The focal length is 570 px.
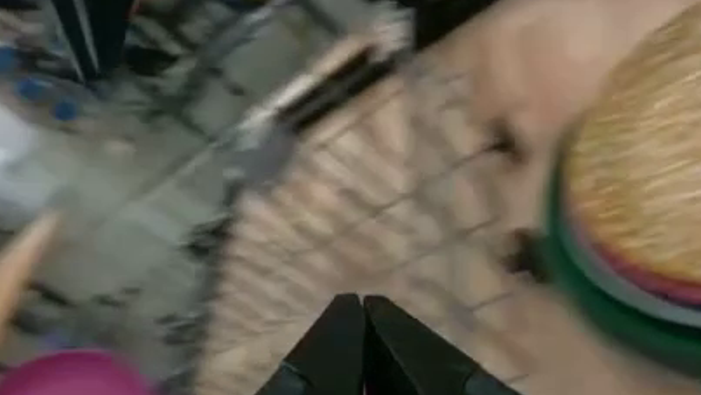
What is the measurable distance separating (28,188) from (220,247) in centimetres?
457.4

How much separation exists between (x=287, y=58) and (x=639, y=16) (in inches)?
125.73

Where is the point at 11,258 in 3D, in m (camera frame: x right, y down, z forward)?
(-1.328, 0.237, 2.098)

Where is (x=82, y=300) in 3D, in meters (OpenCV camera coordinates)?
(-1.695, 0.647, 3.419)

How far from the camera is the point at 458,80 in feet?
2.108

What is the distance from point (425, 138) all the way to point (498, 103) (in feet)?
0.275

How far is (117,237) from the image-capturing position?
12.183 ft

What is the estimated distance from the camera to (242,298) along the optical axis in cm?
66.5

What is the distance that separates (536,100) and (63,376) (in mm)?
573

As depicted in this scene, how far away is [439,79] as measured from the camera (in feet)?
2.197

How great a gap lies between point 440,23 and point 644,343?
19.87 inches

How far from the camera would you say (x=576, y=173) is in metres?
0.374

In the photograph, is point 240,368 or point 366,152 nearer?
point 240,368

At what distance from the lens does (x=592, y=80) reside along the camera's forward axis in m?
0.505

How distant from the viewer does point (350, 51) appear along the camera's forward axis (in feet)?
2.786

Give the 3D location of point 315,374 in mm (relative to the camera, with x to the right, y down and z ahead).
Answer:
(-5, 22, 70)

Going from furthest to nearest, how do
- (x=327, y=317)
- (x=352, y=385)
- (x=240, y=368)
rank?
(x=240, y=368)
(x=327, y=317)
(x=352, y=385)

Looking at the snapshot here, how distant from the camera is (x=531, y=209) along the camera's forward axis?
461 mm

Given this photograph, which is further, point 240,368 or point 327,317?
point 240,368

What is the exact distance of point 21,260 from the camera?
193.2 centimetres

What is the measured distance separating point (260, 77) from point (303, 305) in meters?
3.227

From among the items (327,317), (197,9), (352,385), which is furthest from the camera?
(197,9)

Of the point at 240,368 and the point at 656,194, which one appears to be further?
the point at 240,368
